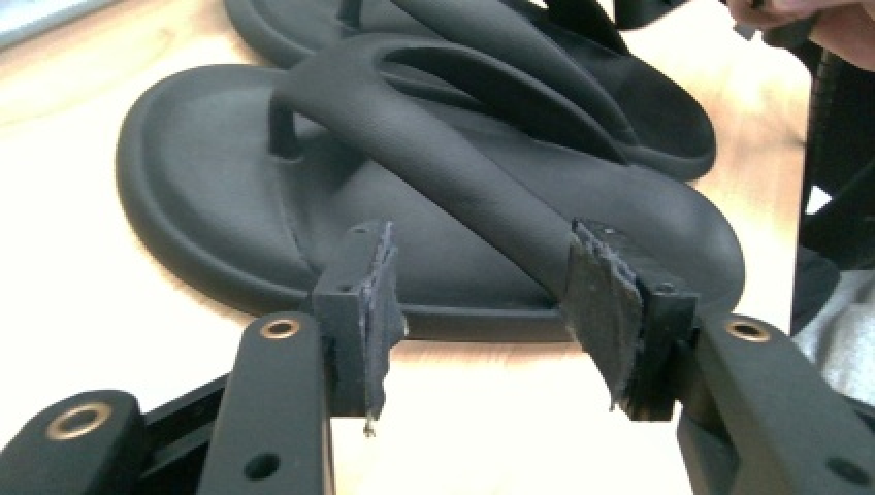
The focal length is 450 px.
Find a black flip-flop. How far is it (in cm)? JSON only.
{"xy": [265, 151], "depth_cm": 17.4}
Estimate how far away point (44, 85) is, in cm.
17.6
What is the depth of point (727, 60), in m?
0.385
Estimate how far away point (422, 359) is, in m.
0.174
